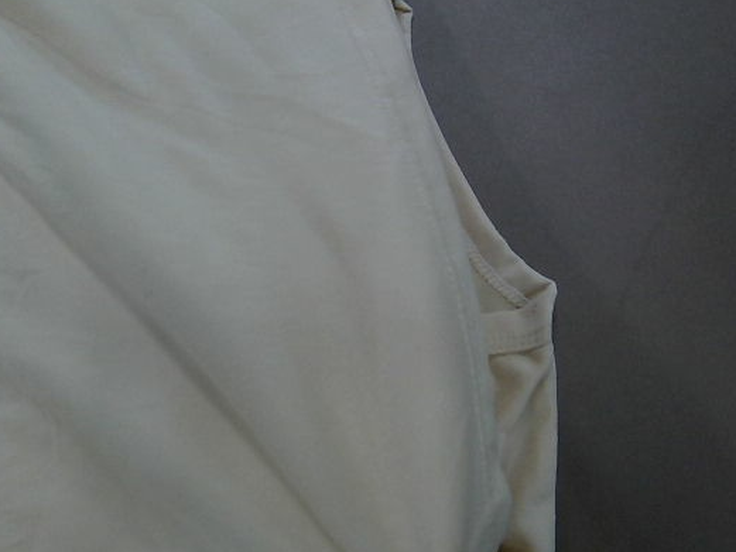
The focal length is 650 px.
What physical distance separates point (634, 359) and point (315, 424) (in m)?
0.122

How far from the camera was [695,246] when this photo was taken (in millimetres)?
251

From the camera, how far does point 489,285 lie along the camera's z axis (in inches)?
10.32

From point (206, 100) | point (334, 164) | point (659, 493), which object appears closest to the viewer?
point (659, 493)

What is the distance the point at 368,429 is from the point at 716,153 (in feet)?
0.586

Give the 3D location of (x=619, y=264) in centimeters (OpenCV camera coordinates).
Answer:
(9.9, -0.4, 25.5)

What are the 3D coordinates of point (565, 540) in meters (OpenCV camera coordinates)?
(0.070, 0.094, 0.230)

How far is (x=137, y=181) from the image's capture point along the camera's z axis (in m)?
0.290

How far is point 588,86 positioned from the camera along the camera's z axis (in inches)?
10.98

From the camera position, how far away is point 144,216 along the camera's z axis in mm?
281

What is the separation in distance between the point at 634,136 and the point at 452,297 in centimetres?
11.1

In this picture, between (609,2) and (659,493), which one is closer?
(659,493)

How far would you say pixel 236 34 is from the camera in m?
0.311

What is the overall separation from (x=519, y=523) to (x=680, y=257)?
0.390 feet

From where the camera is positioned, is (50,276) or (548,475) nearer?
(548,475)

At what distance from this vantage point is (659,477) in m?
0.230

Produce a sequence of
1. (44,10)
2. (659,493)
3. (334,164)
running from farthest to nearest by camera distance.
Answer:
(44,10) > (334,164) > (659,493)

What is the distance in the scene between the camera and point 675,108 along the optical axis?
268 mm

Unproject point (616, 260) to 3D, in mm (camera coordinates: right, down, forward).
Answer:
(98, -6, 255)

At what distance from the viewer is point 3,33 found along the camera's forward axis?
1.105 ft

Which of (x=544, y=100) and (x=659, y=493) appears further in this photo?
(x=544, y=100)

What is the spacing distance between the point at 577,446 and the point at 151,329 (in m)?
0.172

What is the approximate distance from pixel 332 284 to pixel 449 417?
0.073 m
